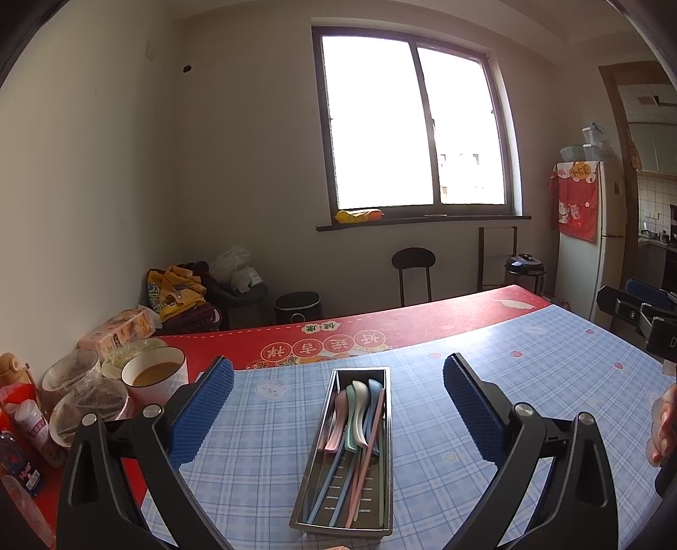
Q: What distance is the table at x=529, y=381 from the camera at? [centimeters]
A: approximately 34.4cm
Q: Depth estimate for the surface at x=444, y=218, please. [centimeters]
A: approximately 143.0cm
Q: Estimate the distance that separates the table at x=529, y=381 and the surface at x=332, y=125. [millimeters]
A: approximately 1529mm
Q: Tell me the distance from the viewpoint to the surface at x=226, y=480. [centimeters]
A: approximately 24.1cm
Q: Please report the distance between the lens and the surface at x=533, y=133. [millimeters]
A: approximately 1314mm
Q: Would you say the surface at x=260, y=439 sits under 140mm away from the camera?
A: no
